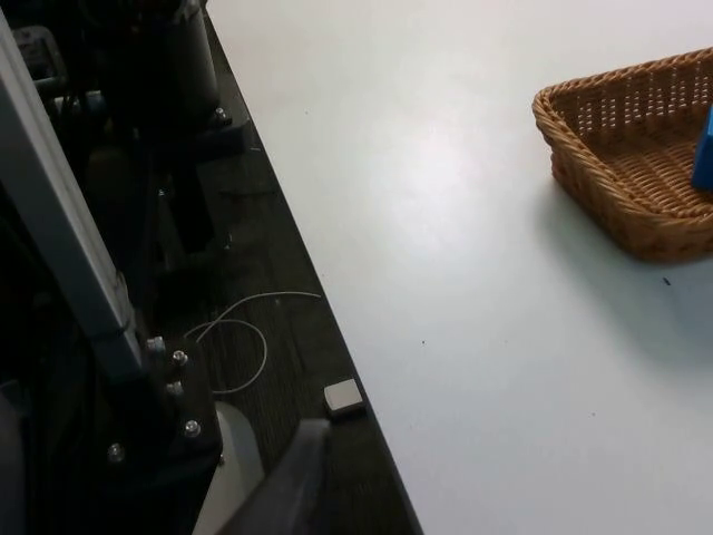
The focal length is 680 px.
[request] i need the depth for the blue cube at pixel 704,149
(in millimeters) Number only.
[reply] 555
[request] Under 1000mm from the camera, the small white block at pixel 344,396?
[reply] no
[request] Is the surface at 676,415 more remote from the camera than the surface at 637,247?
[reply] no
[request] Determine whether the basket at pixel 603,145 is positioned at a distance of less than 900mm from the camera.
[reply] yes
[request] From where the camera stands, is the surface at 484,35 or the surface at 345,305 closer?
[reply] surface at 345,305
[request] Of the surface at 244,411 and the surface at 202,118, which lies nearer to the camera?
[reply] surface at 202,118
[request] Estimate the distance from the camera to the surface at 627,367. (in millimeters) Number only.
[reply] 472
